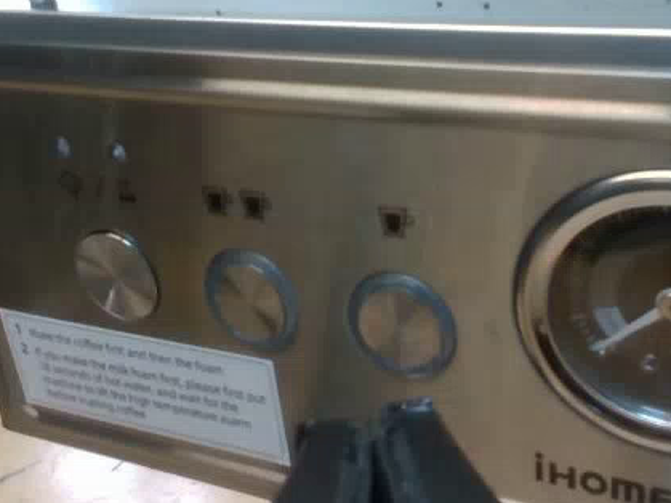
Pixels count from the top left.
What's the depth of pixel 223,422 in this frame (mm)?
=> Estimated at 196 mm.
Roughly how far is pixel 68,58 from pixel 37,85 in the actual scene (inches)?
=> About 0.4 in, straight-line.
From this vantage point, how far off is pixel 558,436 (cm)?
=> It's about 15.9 cm away.
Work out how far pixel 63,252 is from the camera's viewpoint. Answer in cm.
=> 19.6 cm, roughly.
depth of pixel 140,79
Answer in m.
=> Close to 0.169 m.
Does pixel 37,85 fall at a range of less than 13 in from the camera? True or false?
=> True
